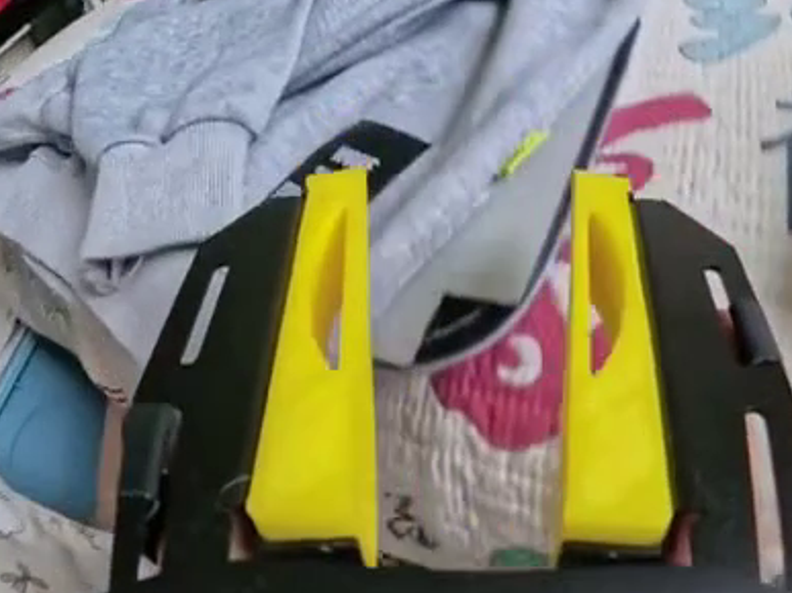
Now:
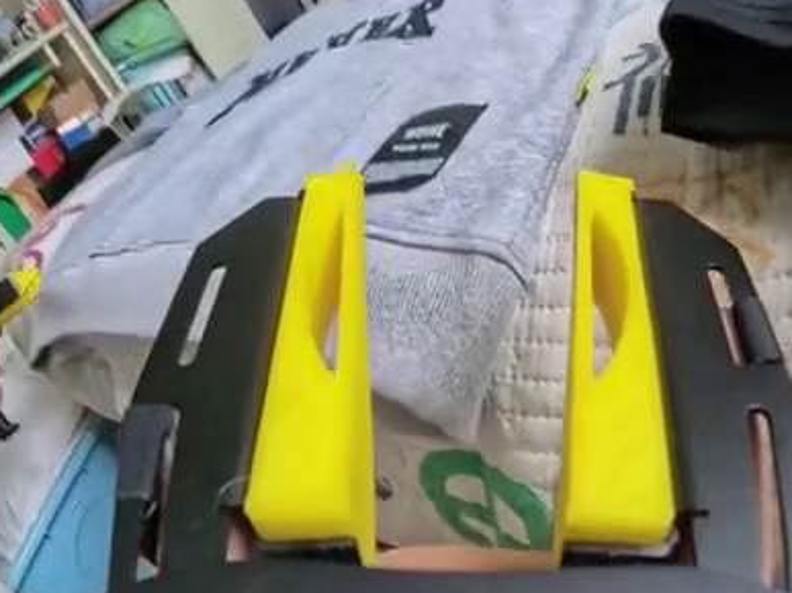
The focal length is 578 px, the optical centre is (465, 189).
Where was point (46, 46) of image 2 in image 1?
out of view
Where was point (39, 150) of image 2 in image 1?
out of view
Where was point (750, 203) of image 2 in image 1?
out of view
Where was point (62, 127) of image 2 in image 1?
out of view
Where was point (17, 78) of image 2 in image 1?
out of view
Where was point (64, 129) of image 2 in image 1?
out of view
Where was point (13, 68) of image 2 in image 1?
out of view
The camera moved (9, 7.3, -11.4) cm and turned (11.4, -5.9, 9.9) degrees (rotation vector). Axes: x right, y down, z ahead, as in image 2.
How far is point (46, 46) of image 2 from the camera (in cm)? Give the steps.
Match in image 1: out of view, so can't triangulate
Depth ≈ 272.9 cm
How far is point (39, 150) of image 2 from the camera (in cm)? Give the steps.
Match in image 1: out of view, so can't triangulate
Depth ≈ 286.4 cm
